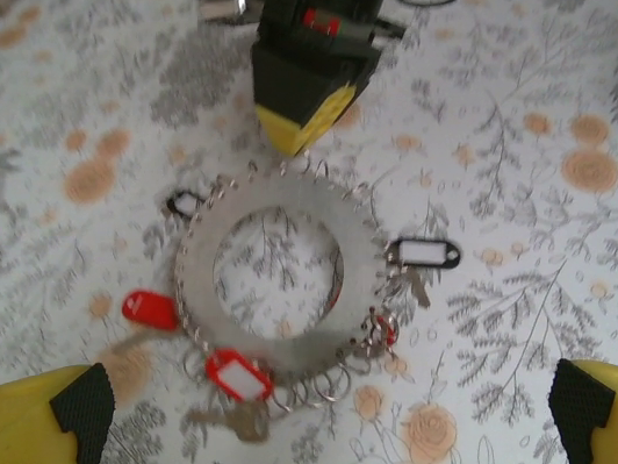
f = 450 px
Q1. If the red tag at [151, 309] were nudged toward the picture's centre line, which way would it travel, right or left?
A. left
B. right
A1. B.

Q2. If the red tag at [151, 309] and the silver key at [246, 420] traded places in a tray, with the red tag at [151, 309] moving to where the silver key at [246, 420] is, which way in the image would the red tag at [151, 309] move, left or right?
A. left
B. right
A2. B.

